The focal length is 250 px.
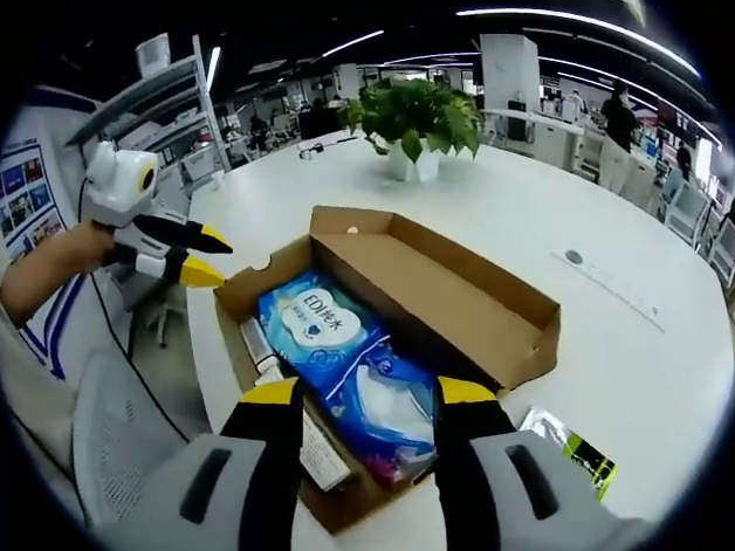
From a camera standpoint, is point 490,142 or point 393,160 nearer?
point 393,160

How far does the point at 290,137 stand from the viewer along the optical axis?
463.7cm

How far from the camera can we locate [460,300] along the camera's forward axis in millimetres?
255

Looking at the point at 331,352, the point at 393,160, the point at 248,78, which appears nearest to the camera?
the point at 331,352

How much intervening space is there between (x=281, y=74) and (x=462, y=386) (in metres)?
6.861

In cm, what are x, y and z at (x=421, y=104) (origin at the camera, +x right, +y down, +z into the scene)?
(12.3, -38.6, 45.1)

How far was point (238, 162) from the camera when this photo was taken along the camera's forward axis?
4.237 metres

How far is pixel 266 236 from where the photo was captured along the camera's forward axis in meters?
0.528

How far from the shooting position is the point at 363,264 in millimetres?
268

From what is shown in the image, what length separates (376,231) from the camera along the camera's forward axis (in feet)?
1.316

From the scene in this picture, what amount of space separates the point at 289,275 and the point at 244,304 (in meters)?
0.076

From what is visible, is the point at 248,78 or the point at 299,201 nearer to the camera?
the point at 299,201

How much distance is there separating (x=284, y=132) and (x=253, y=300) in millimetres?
5645

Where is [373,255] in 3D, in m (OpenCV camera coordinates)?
(0.008, -0.025, 0.306)

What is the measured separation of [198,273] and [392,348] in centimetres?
20.4

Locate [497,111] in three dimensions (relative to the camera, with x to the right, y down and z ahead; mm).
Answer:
(1803, -2253, 2491)

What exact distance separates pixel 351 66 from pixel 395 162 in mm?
6263

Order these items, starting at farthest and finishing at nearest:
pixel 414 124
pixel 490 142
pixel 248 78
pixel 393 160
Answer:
pixel 248 78
pixel 490 142
pixel 393 160
pixel 414 124

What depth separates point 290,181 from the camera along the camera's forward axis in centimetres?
80.4

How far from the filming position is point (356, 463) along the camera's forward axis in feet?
0.584

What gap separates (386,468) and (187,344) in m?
1.642

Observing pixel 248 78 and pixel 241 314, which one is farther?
pixel 248 78

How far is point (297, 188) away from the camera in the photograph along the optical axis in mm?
732
